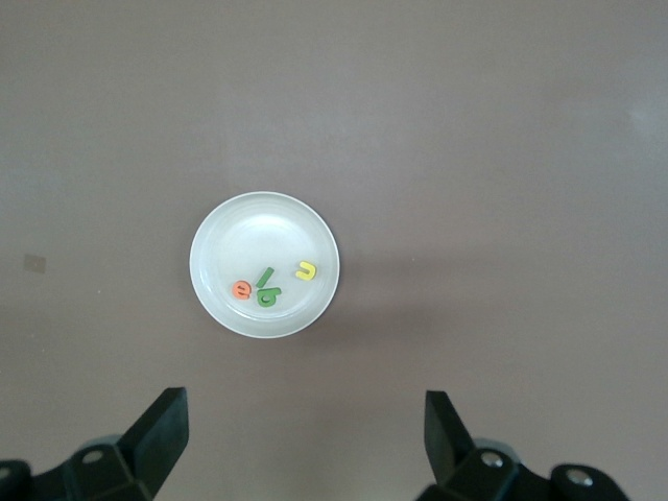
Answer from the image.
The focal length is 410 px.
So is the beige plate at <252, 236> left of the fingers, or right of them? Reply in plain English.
The beige plate at <252, 236> is positioned to the gripper's left.

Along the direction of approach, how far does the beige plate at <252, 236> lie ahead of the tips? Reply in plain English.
The along-axis distance from the fingertips to the beige plate at <252, 236> works out to 396 mm.

